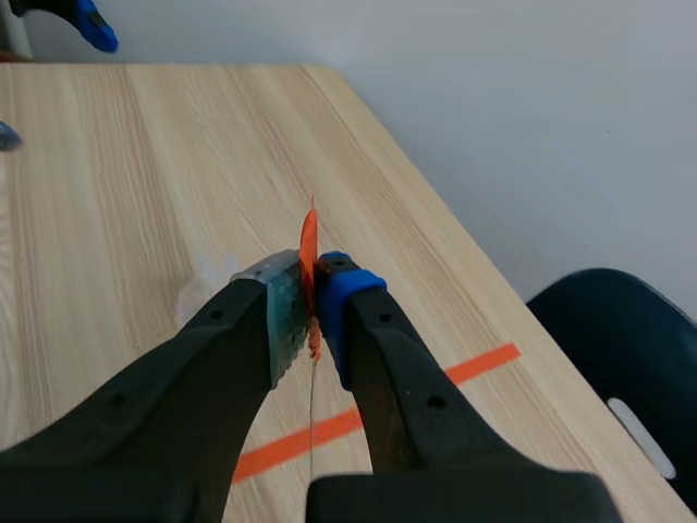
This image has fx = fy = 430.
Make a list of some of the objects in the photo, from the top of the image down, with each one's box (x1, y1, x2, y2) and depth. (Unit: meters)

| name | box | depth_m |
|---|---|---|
| clear plastic bag | [174, 255, 239, 330] | 0.477 |
| black chair | [528, 269, 697, 513] | 0.555 |
| orange tape strip | [232, 343, 519, 483] | 0.381 |

